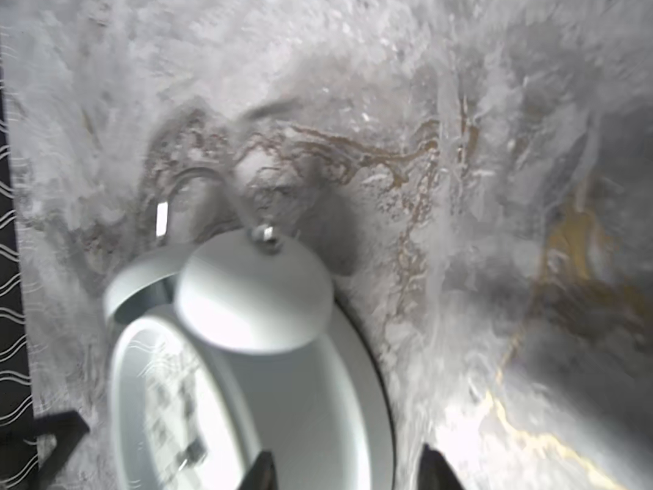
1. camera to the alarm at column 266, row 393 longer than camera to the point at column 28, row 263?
no
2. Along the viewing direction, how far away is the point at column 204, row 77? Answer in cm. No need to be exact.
I'd say 21 cm.
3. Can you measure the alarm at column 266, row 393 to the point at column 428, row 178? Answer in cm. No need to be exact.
It's about 8 cm.
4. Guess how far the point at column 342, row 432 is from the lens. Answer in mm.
137 mm, roughly.
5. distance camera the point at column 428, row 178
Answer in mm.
About 128 mm.
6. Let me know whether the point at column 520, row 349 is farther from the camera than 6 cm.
yes
